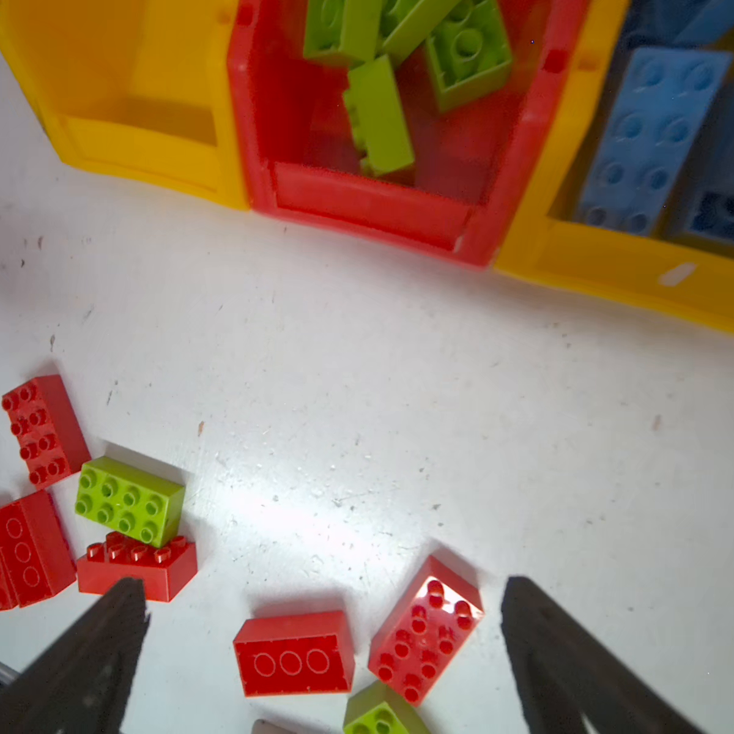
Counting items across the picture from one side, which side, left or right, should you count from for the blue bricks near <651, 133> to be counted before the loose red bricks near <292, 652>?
right
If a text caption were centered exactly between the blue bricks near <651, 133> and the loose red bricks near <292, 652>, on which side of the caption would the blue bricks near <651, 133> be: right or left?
right
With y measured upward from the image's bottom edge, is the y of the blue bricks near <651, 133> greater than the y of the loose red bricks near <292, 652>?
yes
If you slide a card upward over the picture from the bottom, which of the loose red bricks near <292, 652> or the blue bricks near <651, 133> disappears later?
the blue bricks
